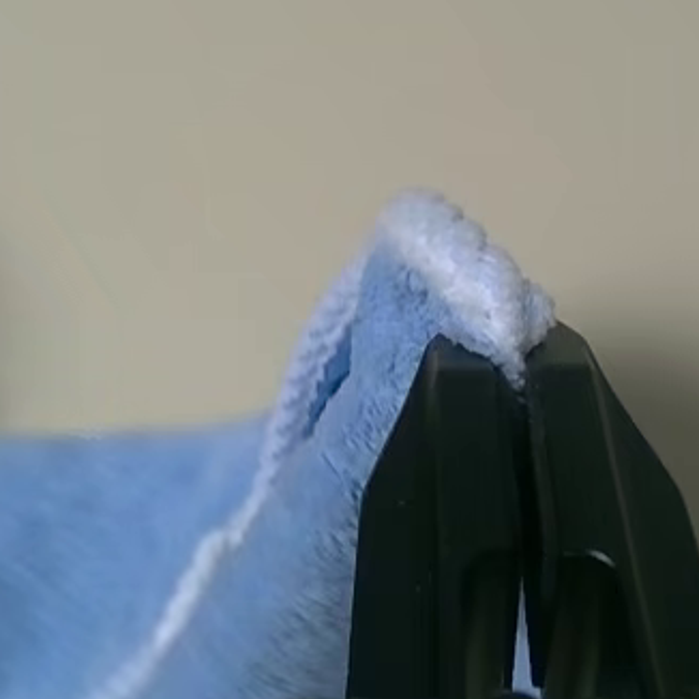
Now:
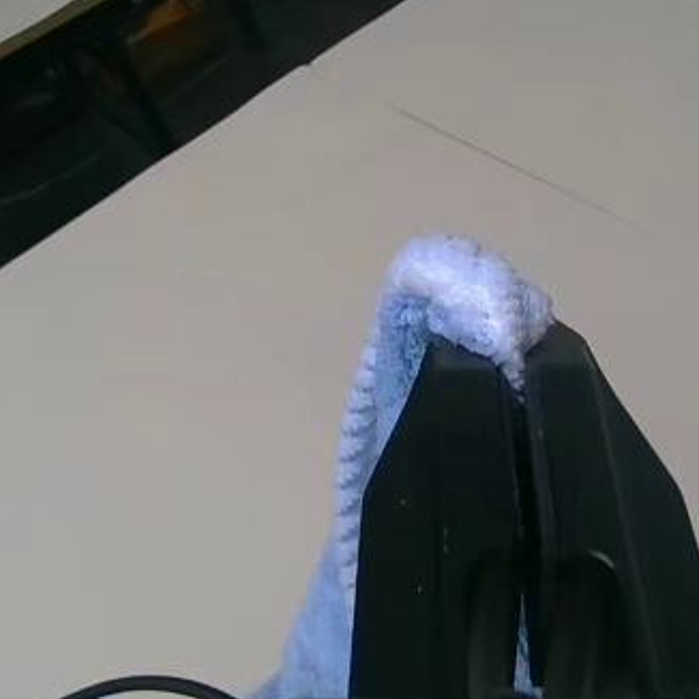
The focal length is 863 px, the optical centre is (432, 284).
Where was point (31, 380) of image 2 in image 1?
out of view
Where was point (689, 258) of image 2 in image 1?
out of view
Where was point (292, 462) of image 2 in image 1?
out of view
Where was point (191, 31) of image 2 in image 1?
out of view
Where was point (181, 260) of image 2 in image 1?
out of view
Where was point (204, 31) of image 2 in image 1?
out of view
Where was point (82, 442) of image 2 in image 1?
out of view
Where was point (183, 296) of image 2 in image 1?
out of view
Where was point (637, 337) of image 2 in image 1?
out of view
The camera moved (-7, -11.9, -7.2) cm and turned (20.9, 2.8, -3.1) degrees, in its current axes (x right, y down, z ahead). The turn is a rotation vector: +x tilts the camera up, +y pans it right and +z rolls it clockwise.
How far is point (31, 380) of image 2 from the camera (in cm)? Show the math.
Match in image 1: out of view, so can't triangulate
Depth: about 50.4 cm
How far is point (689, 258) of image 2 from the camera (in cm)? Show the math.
Match in image 1: out of view, so can't triangulate
Depth: about 44.8 cm
